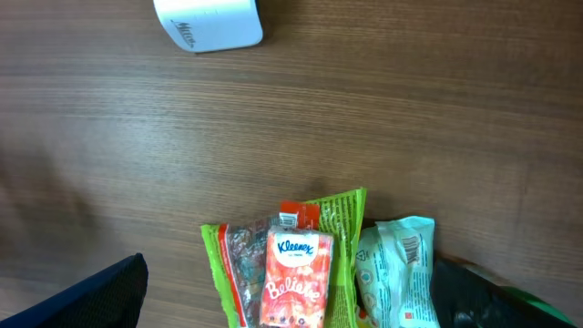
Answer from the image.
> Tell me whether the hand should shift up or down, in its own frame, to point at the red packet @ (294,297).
down
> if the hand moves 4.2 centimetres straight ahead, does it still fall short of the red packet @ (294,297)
yes
